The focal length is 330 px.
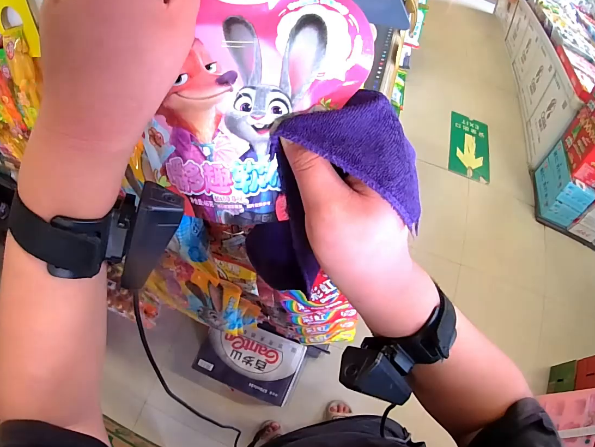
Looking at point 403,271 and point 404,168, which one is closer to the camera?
point 404,168

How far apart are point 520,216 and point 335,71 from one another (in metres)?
2.001

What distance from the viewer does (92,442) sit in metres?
0.176

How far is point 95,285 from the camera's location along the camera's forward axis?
0.179m

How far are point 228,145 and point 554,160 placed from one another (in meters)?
2.159

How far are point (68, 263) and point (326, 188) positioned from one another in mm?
146

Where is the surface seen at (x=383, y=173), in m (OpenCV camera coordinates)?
(0.047, -0.027, 0.176)

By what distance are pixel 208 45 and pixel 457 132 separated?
2.185 metres

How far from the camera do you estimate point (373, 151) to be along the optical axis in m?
0.178

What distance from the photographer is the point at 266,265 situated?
30.5 cm

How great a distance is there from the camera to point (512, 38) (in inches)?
97.79

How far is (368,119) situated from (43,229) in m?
0.184

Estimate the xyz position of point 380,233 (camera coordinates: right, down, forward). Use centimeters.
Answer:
(4.7, 0.5, 18.4)

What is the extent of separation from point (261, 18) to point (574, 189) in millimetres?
2015

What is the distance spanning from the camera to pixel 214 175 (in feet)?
0.688

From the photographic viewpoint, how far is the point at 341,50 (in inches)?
6.59

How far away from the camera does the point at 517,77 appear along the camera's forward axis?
223.3 centimetres

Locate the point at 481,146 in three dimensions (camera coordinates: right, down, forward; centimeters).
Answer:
(121.9, -51.3, 192.6)

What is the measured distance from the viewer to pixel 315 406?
1.230 m
